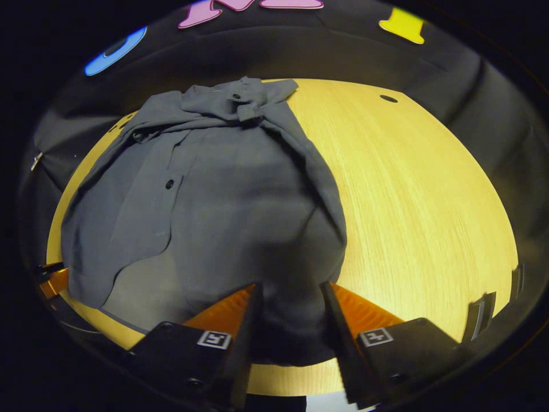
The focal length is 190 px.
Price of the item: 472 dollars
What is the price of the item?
472 dollars

hey which is further back, point x=391, y=104 or the grey garment located at x=219, y=194
Tell me briefly.
point x=391, y=104

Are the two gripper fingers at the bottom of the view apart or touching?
They are apart, with a gap between them.

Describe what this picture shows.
A wide-angle view past two gripper fingers with orange parts shows a dark grey buttoned garment lying on a light wooden table, with colourful letter shapes on a dark backdrop behind it.

Length of the straight line joining the grey garment located at x=219, y=194 and point x=209, y=300? Tell me briefly.
Estimated: 13 centimeters.

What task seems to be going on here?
Folding a piece of clothing

